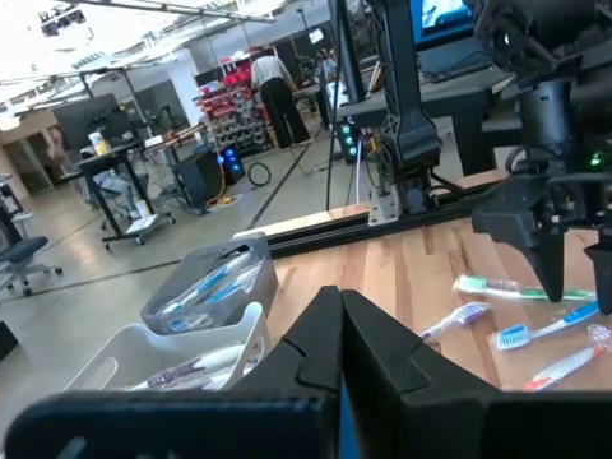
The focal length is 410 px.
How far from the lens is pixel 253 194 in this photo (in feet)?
14.47

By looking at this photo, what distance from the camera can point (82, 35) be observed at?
494.3 cm

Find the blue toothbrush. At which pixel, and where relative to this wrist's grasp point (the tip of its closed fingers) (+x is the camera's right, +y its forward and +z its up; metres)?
[553, 324], offset (0.220, 0.271, -0.068)

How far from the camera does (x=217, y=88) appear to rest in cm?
523.0

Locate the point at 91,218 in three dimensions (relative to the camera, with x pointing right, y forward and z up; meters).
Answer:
(-2.696, 5.127, 0.135)

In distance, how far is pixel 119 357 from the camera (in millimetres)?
471

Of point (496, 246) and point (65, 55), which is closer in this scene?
point (496, 246)

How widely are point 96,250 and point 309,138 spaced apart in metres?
2.87

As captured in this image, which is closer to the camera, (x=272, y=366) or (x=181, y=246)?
(x=272, y=366)

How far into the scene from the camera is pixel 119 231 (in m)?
4.13

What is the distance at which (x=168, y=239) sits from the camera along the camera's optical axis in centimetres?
397.8

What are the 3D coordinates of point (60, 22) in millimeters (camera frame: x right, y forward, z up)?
(-2906, 4827, 2452)

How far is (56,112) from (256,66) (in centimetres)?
235.8

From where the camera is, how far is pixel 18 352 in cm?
277.9

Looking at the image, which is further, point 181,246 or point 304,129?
point 304,129

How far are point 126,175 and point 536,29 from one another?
14.665 ft

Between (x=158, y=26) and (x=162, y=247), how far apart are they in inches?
120.15

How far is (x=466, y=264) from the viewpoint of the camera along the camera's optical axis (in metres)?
0.52
